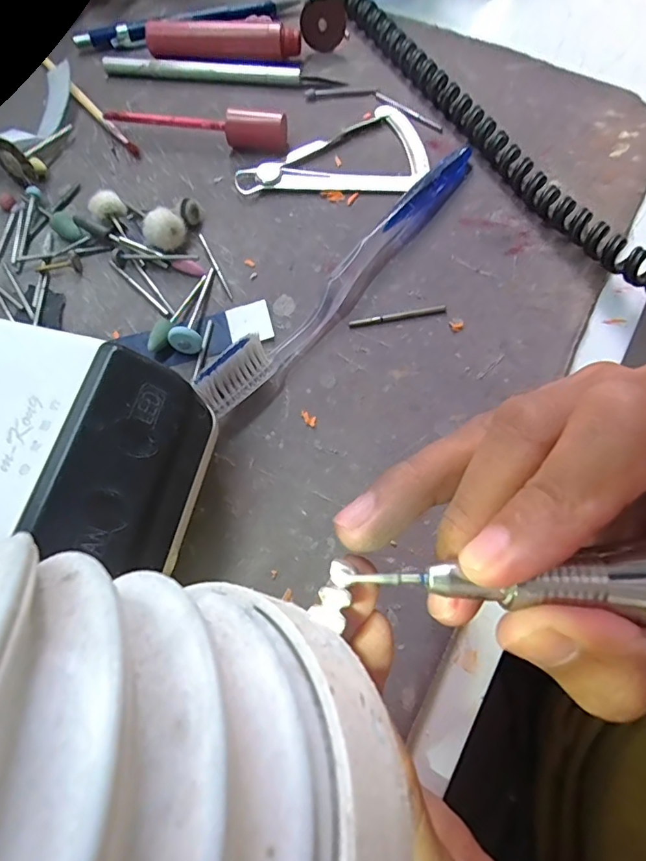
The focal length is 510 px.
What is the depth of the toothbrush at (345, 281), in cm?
22.8
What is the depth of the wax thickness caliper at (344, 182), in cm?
26.6
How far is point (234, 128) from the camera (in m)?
0.26
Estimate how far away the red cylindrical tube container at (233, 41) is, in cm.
29.0
